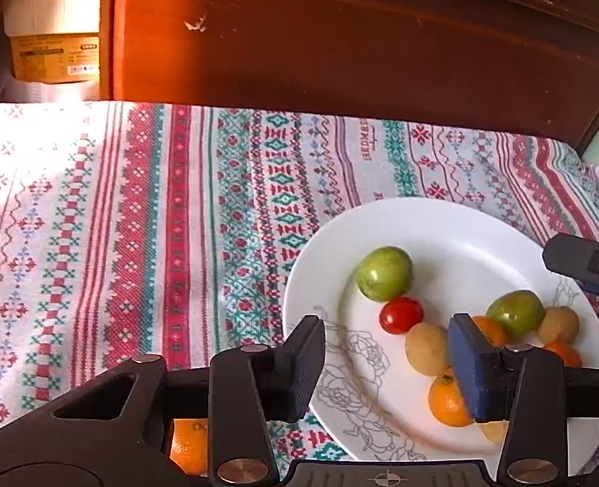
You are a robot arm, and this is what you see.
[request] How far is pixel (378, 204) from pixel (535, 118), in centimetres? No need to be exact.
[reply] 20
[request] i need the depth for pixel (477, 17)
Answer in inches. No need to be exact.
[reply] 13
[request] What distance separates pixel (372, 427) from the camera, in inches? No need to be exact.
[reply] 9
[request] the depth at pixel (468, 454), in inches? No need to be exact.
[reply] 9
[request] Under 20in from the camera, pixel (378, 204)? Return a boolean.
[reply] true
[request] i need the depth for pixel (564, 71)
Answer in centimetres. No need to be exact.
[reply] 36
